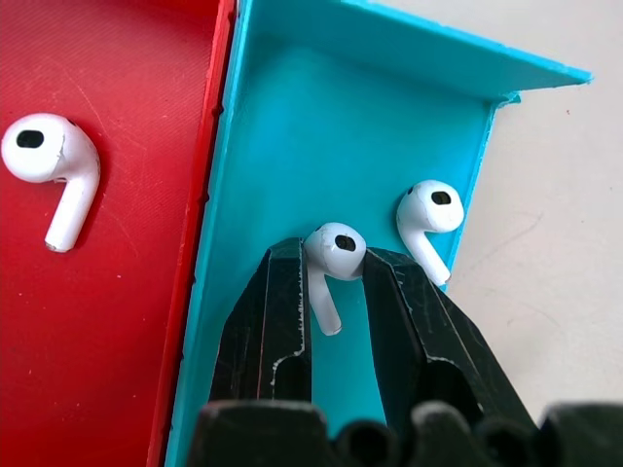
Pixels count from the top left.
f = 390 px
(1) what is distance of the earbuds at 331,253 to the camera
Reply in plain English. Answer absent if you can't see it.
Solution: From the lens, the earbuds at 331,253 is about 98 mm away.
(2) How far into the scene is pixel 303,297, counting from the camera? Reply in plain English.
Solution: From where the picture was taken, pixel 303,297 is about 71 mm away.
